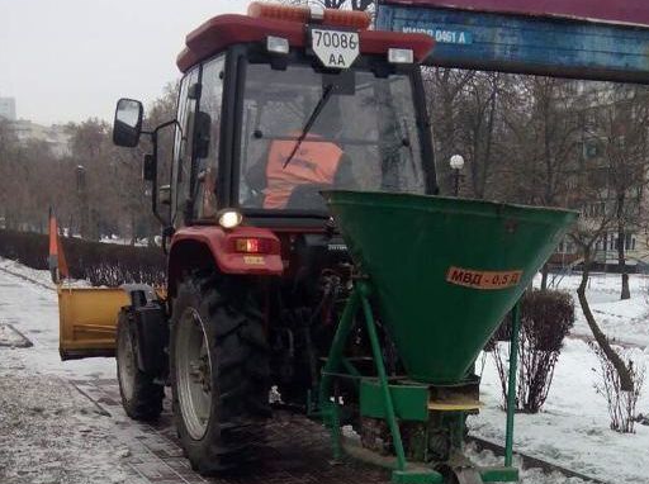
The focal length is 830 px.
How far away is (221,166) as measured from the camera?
5.33 m

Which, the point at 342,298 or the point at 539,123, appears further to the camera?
the point at 539,123

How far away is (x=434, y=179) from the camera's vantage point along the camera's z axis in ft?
18.8

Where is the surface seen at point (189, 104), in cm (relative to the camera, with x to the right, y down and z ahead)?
(-101, -103, 624)

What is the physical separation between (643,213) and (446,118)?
5896 mm

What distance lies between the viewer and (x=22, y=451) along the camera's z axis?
18.9 feet

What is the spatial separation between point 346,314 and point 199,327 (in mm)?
1400

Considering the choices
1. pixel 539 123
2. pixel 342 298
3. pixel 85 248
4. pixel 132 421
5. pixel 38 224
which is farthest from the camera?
pixel 38 224

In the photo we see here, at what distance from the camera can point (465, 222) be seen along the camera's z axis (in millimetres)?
4066

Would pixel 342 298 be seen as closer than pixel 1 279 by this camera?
Yes

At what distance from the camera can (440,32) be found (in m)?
7.27

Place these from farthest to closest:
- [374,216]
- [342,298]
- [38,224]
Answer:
1. [38,224]
2. [342,298]
3. [374,216]

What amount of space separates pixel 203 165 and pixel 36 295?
42.9ft

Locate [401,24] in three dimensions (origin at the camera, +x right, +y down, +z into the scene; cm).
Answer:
(67, -190, 725)

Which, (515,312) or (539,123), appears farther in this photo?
(539,123)

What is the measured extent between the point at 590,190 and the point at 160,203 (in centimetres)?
1177

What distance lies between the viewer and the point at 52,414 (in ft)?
22.4

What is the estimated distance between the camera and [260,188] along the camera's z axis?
5.37 meters

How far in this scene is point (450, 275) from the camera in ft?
13.7

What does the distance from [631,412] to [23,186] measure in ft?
160

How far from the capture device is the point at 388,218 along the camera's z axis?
4172mm

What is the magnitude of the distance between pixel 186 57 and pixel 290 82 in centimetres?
115

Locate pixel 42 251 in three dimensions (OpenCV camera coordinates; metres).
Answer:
(-8.60, 0.29, 25.46)
